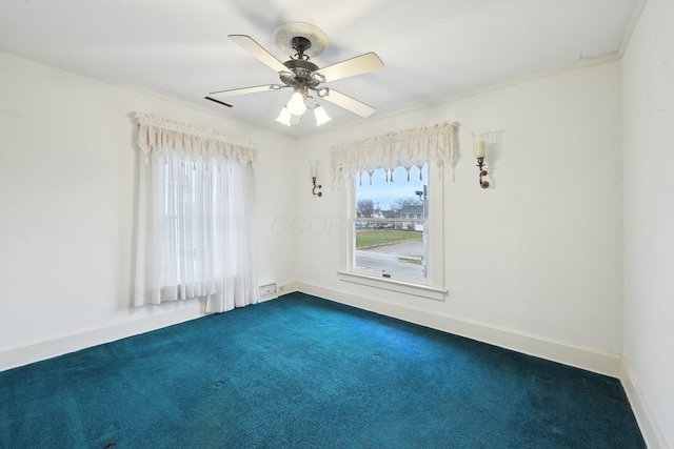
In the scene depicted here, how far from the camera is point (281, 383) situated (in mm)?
2004

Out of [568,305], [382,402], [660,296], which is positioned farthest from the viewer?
[568,305]

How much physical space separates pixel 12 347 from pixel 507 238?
4123 mm

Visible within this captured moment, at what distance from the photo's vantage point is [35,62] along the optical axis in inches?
88.3

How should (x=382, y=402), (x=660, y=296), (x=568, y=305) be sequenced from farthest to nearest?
(x=568, y=305) → (x=382, y=402) → (x=660, y=296)

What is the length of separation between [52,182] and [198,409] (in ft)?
7.16

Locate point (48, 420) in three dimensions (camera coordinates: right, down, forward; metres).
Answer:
(-1.66, 1.13, 1.63)

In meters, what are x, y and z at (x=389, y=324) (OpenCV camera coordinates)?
(0.57, 1.09, 3.07)

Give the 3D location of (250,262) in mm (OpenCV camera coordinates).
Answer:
(-1103, 481, 3590)

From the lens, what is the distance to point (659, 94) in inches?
54.9

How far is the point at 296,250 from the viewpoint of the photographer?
14.3ft

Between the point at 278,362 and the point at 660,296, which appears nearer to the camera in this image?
the point at 660,296

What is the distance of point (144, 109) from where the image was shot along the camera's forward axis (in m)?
2.81

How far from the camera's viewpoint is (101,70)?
2.44m

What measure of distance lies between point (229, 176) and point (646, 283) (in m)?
3.67

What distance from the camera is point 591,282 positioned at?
85.6 inches

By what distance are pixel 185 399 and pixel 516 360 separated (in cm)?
249

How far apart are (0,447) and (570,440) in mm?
2936

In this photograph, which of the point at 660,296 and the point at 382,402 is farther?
the point at 382,402

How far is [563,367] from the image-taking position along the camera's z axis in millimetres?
2205

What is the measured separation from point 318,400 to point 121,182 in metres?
2.61

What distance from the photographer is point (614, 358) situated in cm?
207

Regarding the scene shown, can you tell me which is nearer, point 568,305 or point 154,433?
point 154,433
